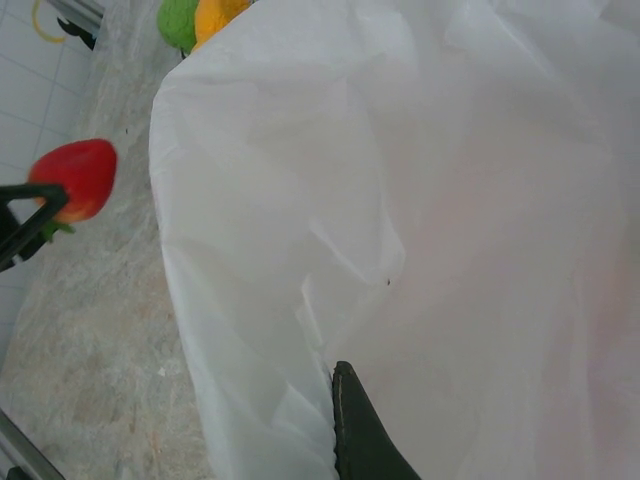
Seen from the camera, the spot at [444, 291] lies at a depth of 25 centimeters.
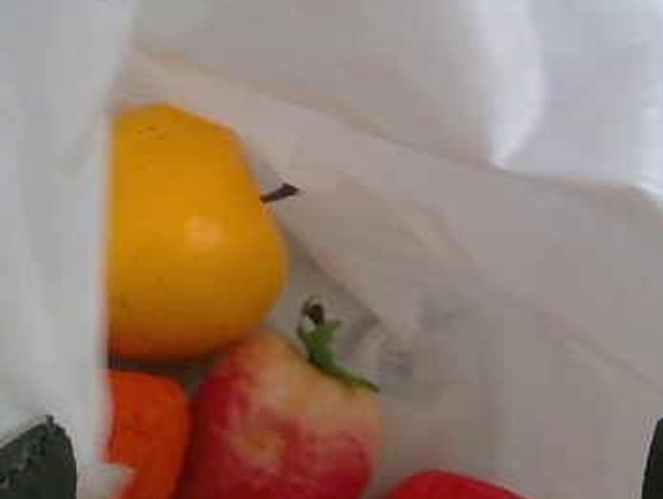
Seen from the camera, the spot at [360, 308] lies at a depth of 28 centimeters.
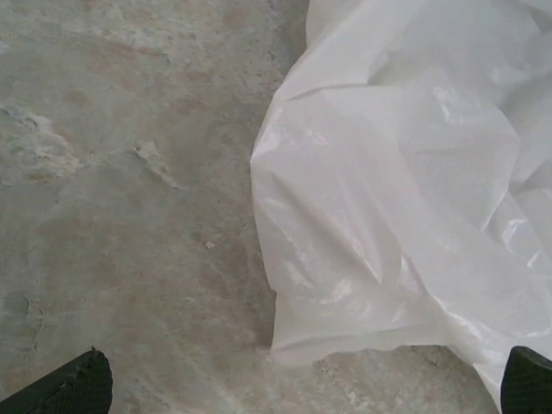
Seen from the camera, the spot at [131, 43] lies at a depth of 19 centimeters.
